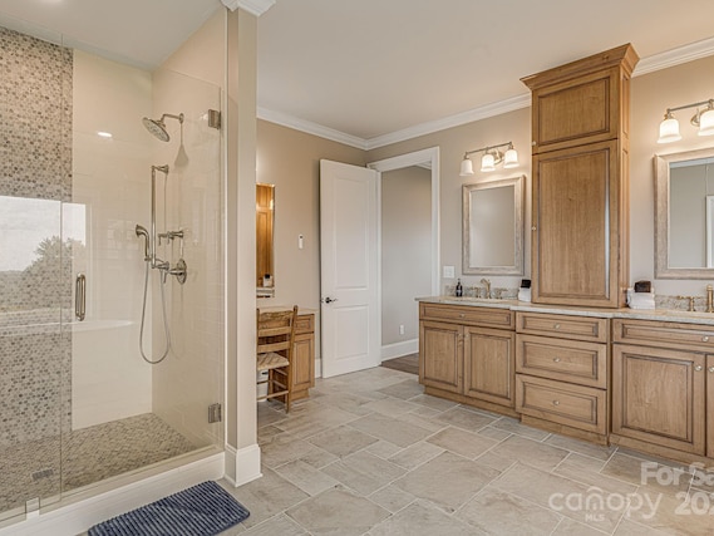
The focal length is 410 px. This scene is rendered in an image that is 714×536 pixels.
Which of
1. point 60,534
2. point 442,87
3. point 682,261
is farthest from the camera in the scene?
point 442,87

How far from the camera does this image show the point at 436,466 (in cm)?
257

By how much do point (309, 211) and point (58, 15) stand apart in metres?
2.61

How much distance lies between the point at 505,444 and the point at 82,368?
289cm

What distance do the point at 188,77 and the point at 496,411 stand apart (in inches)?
135

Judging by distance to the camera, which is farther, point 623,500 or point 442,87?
point 442,87

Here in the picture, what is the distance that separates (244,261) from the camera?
2471 mm

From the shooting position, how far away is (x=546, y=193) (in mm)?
3279

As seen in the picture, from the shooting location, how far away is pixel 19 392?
2.60 meters

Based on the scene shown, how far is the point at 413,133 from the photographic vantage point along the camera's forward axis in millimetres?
4791

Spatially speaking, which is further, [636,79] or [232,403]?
[636,79]

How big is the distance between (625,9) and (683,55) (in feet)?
2.68

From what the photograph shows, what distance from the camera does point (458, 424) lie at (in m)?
3.24

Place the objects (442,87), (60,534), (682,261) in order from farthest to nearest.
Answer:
(442,87), (682,261), (60,534)

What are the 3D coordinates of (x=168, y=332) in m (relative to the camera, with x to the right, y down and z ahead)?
(-1.33, 0.45, 2.95)

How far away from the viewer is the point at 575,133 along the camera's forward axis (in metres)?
3.12

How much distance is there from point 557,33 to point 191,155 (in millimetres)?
2642

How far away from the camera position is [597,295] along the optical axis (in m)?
2.98

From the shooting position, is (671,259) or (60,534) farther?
(671,259)

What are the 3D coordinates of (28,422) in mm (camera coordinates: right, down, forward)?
(-1995, 938, 2553)

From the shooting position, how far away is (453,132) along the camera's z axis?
175 inches

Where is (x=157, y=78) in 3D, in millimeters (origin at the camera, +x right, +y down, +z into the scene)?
(-1482, -1411, 3099)

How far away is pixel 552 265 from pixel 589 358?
768mm
